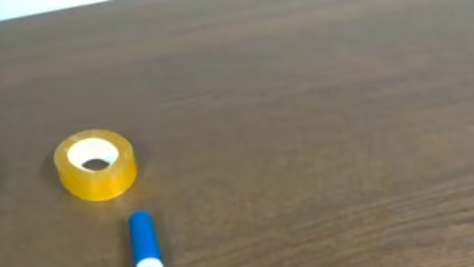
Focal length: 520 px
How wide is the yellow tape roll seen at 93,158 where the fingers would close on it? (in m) 0.056 m
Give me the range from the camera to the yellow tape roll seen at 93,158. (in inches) 14.6 in
